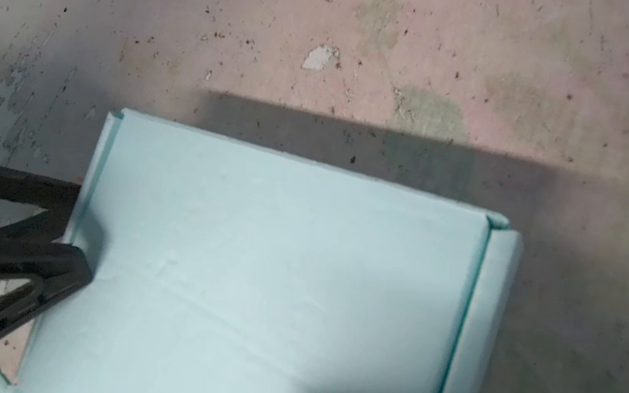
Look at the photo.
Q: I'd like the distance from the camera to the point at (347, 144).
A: 166 mm
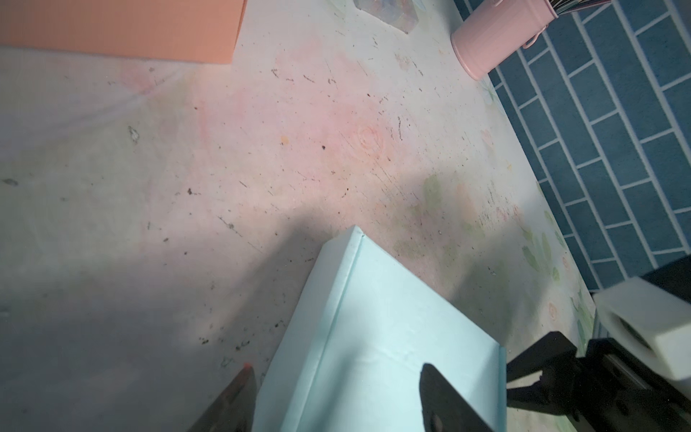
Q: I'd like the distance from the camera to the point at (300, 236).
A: 163 mm
